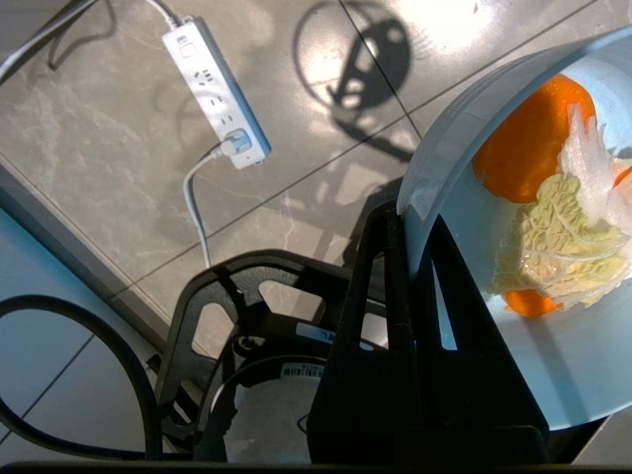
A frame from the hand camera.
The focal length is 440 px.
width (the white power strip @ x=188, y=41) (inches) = 2.4
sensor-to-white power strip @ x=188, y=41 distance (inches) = 23.1
